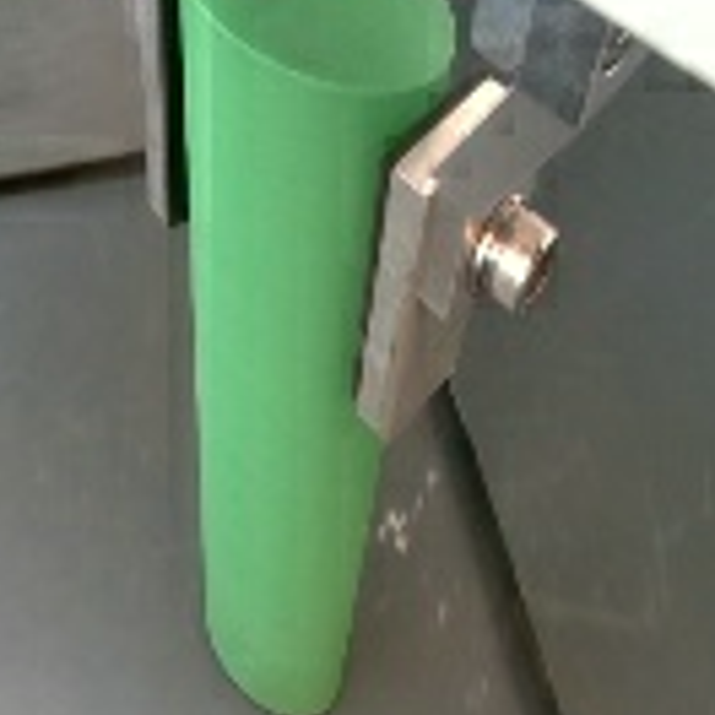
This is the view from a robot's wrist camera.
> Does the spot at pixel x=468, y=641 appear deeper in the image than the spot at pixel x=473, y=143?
Yes.
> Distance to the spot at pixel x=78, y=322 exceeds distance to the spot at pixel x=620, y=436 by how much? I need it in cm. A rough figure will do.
5 cm.
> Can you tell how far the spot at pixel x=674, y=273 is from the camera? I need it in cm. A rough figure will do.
24 cm.
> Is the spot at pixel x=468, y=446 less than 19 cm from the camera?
No.
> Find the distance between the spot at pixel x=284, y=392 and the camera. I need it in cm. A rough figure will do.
16 cm.
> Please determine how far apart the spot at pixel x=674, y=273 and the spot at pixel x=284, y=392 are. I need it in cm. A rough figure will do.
13 cm.
